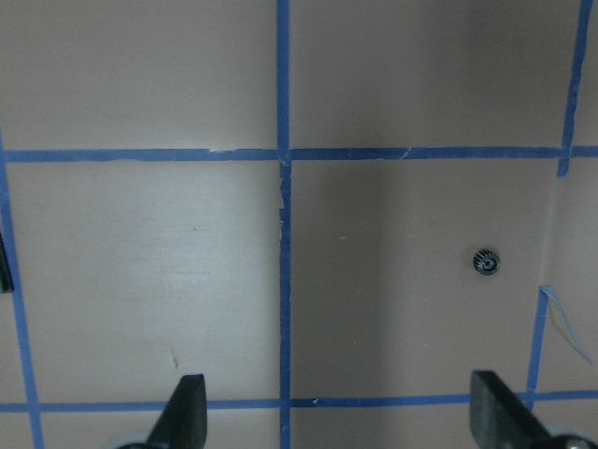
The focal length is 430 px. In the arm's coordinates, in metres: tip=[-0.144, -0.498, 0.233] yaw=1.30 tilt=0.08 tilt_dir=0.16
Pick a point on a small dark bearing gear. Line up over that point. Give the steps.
Small dark bearing gear: pixel (487, 261)
Spot straight below the gripper: (308, 243)
Gap right in the image ≈ 0.161 m
Gap up in the image ≈ -0.022 m
Image right, in the arm's axes = (cos(yaw), sin(yaw)) = (cos(1.30), sin(1.30)) = (0.267, 0.964)
Image up, in the arm's axes = (-sin(yaw), cos(yaw)) = (-0.964, 0.267)
Move = gap right × image right + gap up × image up = 0.161 × (0.267, 0.964) + (-0.022) × (-0.964, 0.267) = (0.064, 0.149) m
New position = tip + move = (-0.144, -0.498) + (0.064, 0.149) = (-0.080, -0.349) m
Distance to move = √(0.064² + 0.149²) = 0.162 m
Lined up to begin with (within 0.02 m)? 0.162 ≥ 0.02, so no
